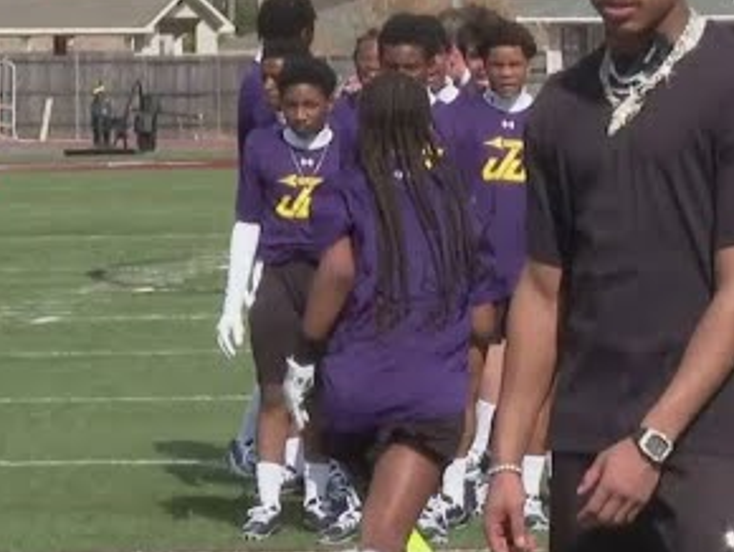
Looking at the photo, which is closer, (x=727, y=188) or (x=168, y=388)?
(x=727, y=188)

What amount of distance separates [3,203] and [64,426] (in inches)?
877

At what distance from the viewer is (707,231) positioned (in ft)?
21.0

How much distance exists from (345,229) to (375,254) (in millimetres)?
259

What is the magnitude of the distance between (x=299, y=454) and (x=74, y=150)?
148 feet

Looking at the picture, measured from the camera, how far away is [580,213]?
21.5 feet

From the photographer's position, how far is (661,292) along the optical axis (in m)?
6.44

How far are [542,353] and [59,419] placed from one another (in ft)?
31.5

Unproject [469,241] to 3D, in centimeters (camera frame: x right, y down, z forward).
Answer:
(32, -11, 978)

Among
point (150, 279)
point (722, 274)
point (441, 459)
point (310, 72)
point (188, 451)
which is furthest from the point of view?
point (150, 279)

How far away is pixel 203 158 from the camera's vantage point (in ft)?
174

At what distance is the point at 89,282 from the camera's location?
82.0 ft

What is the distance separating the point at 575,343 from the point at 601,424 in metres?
0.21

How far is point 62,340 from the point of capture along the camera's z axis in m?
20.3

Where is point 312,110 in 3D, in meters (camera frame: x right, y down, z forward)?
(-0.21, -0.63, 11.87)

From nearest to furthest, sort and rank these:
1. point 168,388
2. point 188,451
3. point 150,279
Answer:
point 188,451 → point 168,388 → point 150,279

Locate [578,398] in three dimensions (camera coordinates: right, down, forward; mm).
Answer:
(442, 257, 6529)

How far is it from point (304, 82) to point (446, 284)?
92.4 inches

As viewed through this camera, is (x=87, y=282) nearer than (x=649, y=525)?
No

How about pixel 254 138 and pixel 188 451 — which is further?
pixel 188 451

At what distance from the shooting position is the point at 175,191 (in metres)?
40.1

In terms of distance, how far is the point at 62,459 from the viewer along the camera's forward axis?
571 inches

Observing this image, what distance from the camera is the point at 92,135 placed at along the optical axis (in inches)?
2519
